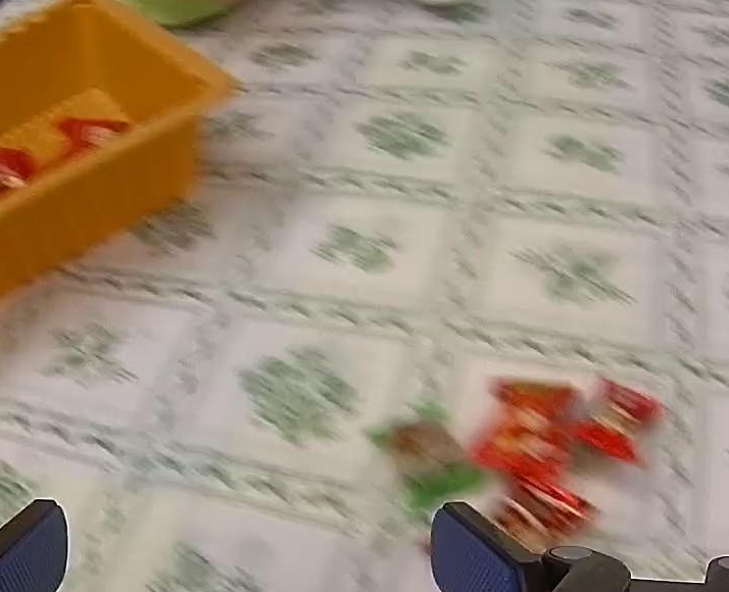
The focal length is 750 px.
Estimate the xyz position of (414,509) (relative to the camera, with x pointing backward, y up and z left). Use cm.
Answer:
(-26.2, -7.5, -1.9)

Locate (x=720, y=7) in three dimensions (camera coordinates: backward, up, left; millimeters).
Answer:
(-517, 221, -281)

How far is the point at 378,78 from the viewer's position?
464 millimetres

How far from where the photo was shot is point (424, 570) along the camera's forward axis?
0.245 metres

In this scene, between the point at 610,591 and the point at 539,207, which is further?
the point at 539,207

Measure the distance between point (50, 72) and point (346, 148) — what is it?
0.724ft

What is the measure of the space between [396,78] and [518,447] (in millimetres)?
278

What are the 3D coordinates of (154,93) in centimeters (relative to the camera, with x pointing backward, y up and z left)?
(-41.5, 11.7, 11.7)

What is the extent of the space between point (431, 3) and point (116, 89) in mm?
228

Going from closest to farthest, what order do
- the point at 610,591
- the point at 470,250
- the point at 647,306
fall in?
the point at 610,591 → the point at 647,306 → the point at 470,250

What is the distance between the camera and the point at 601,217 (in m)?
0.358

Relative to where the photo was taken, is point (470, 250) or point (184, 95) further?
point (184, 95)

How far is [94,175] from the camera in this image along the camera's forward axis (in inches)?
13.43

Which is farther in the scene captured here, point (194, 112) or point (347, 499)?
point (194, 112)

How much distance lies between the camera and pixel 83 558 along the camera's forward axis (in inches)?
10.10

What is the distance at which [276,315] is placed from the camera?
33.5 centimetres

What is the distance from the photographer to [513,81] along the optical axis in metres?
0.447

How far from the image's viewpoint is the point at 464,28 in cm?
50.8

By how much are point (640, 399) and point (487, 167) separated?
0.165 m

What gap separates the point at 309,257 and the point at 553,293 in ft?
0.374

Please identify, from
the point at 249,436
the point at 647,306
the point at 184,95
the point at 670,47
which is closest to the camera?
the point at 249,436

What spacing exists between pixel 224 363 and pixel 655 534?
187mm

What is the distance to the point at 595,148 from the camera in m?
0.392
